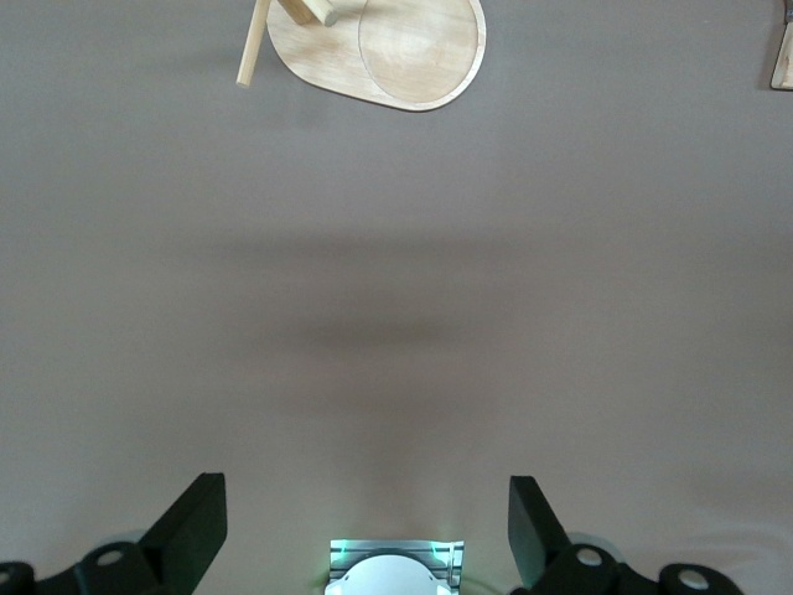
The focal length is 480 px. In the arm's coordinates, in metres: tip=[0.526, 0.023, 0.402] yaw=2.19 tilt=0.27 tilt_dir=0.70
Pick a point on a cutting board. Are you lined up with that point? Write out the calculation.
Cutting board: at (405, 55)
Where the gripper would land: (382, 231)
Offset right in the picture ≈ 0.029 m
Offset up in the picture ≈ 0.179 m
Picture right, in the arm's axes = (cos(yaw), sin(yaw)) = (cos(2.19), sin(2.19)) = (-0.580, 0.814)
Picture up, in the arm's axes = (-sin(yaw), cos(yaw)) = (-0.814, -0.580)
Move = offset right * picture right + offset up * picture up = 0.029 * (-0.580, 0.814) + 0.179 * (-0.814, -0.580) = (-0.163, -0.080) m
New position = tip + move = (0.526, 0.023) + (-0.163, -0.080) = (0.363, -0.057) m
Distance to move = sqrt((-0.163)^2 + (-0.080)^2) = 0.182 m
Lined up (within 0.02 m)? 0.182 >= 0.02, so no
